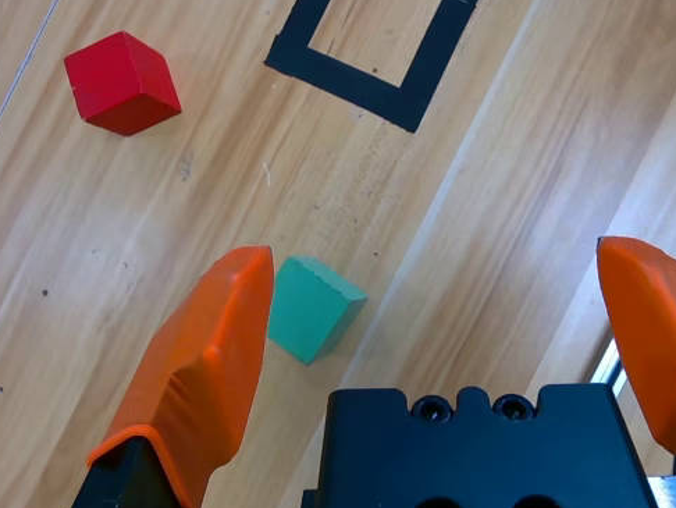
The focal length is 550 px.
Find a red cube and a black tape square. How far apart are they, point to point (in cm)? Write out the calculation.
Red cube: pixel (120, 80), depth ≈ 30.0 cm
Black tape square: pixel (401, 105), depth ≈ 31.6 cm
Difference in the image plane ≈ 15.6 cm
Depth difference = 31.6 - 30.0 = 1.6 cm
Distance = sqrt(difference in the image plane^2 + depth difference^2) = sqrt(15.6^2 + 1.6^2) = 15.7 cm
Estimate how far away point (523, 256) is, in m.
0.30
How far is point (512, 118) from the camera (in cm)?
30.6
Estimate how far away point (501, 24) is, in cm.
31.1
